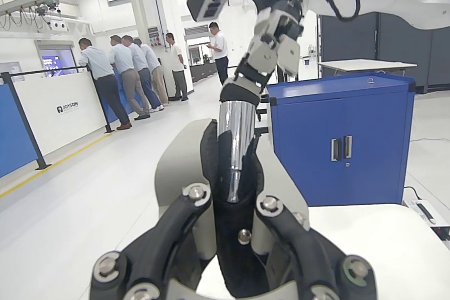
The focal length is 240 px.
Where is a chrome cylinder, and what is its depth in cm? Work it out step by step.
Position in the image: (237, 115)
Opposite edges: (231, 202), (238, 100)
Apparent size = √((238 − 231)² + (202 − 100)²) = 102 px
Physical size ≈ 5.0 cm
Distance = focal length × physical size / apparent size = 240 × 5.0 / 102 = 11.8 cm
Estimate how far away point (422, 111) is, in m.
3.09
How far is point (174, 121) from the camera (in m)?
4.30
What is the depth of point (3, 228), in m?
1.79
